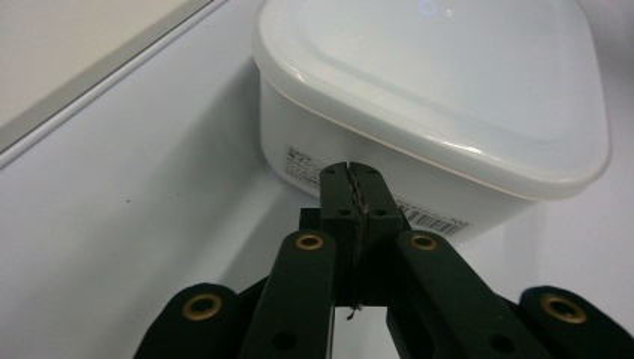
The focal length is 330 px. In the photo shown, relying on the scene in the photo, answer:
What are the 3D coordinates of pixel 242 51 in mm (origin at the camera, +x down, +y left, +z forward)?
(-71, 41, 180)

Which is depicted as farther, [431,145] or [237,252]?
[237,252]

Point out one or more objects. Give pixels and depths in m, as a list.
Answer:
- white lidded container [449, 90]: 0.093 m

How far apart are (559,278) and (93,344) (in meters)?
0.18

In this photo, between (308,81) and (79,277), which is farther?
(79,277)

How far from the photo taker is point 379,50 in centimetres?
9.7

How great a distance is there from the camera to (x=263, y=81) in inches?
3.72

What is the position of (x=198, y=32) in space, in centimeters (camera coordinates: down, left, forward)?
(-8.3, 6.7, 18.1)

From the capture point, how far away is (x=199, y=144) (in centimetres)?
14.4

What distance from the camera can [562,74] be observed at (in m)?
0.11

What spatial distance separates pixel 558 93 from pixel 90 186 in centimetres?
16.8

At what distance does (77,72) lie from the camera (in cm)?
13.6

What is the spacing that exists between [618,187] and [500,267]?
9.8 centimetres

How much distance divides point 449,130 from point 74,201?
134 millimetres

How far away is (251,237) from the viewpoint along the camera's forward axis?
12.6 cm

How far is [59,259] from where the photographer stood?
4.35 inches

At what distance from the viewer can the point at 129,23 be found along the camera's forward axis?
15.6 cm

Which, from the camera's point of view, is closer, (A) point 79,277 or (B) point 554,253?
(A) point 79,277
